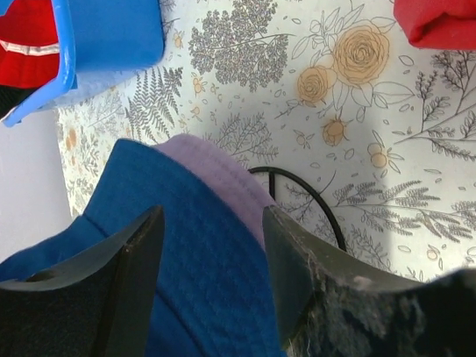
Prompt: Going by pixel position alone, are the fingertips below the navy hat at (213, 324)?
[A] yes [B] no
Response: B

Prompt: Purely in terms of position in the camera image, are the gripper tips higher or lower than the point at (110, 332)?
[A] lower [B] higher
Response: B

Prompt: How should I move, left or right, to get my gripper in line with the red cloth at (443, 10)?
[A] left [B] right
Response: B

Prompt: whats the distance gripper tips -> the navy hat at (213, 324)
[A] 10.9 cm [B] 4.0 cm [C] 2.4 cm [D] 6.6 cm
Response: D

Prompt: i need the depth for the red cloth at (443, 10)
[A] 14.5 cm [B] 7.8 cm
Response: A

